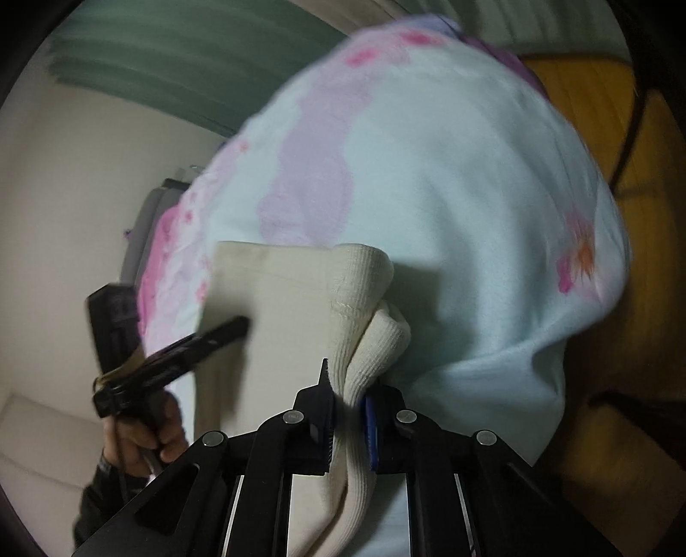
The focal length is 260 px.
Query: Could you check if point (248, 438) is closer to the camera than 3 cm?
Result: no
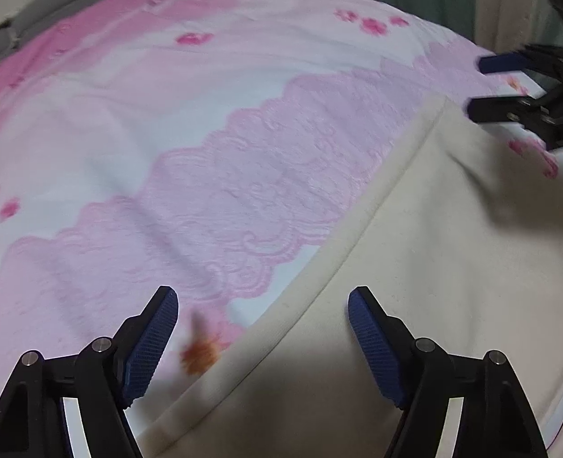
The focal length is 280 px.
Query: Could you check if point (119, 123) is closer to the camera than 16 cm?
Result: no
